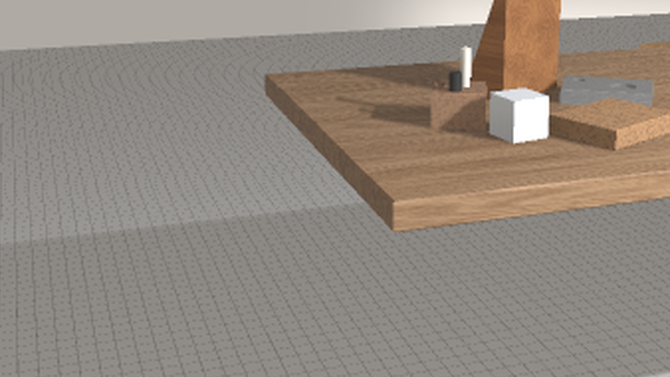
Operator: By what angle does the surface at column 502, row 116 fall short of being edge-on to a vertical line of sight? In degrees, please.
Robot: Approximately 0°
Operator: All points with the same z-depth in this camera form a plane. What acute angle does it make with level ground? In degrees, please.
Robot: Approximately 71°
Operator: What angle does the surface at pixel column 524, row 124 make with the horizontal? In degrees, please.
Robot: Approximately 90°
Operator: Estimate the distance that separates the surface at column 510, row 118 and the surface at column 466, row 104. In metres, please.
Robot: Approximately 0.06 m
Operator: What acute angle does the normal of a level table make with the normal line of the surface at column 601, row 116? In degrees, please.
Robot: Approximately 1°
